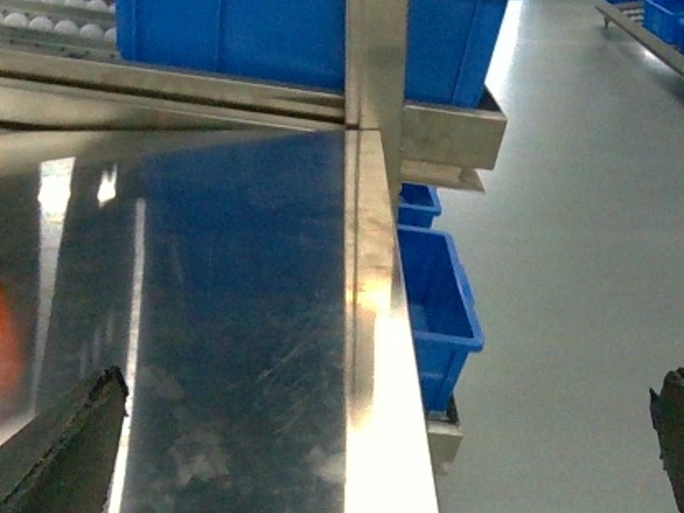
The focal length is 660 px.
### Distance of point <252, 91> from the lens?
77.3cm

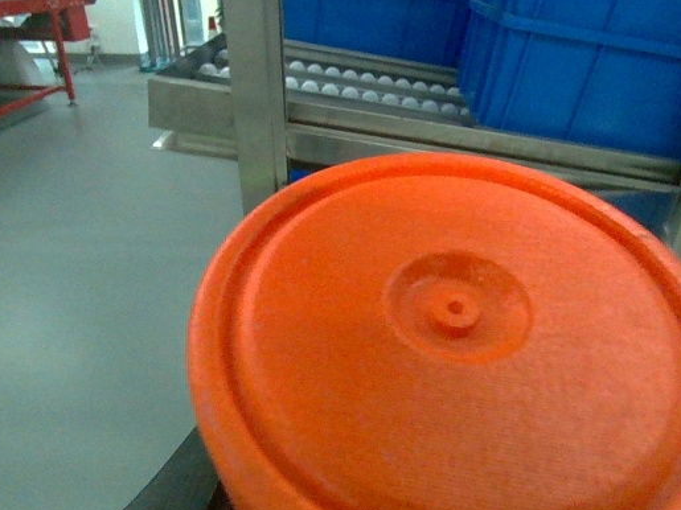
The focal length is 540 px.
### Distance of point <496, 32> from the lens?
76.5cm

